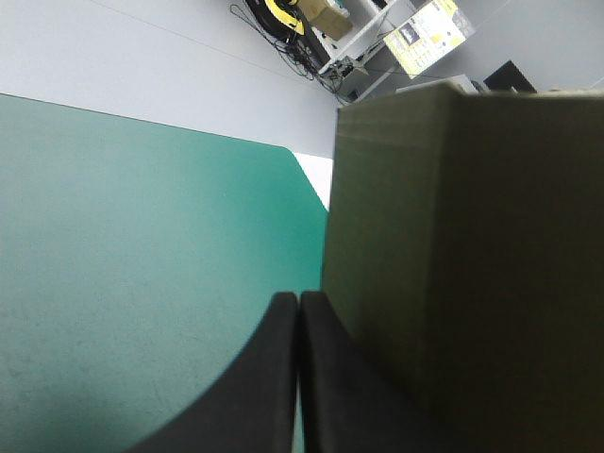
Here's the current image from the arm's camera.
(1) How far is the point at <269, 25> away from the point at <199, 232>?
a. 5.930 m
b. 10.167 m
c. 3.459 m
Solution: c.
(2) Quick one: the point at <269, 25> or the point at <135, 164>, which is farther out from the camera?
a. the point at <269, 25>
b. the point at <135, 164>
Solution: a.
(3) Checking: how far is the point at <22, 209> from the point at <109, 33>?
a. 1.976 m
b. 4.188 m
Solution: a.
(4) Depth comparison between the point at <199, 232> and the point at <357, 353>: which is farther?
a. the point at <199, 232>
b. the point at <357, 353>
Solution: a.
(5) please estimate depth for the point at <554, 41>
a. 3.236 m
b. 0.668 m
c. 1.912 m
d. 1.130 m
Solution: a.
